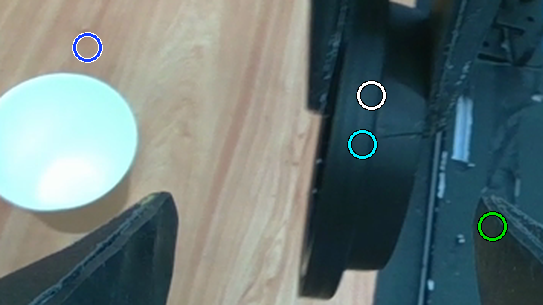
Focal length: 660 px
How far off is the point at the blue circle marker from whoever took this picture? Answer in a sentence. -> The point at the blue circle marker appears at a camera distance of 0.533m.
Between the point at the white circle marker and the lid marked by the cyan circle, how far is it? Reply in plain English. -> Straight-line distance, the lid marked by the cyan circle to the point at the white circle marker: 0.011m.
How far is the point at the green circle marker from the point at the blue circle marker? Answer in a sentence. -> The Euclidean distance from the point at the green circle marker to the point at the blue circle marker measures 0.456m.
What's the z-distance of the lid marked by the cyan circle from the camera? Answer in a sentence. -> The lid marked by the cyan circle sits 0.140m from the camera.
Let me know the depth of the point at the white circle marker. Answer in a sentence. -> The estimated depth of the point at the white circle marker from the camera is 0.140m.
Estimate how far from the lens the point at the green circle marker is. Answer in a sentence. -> From the lens, the point at the green circle marker is about 0.130m away.
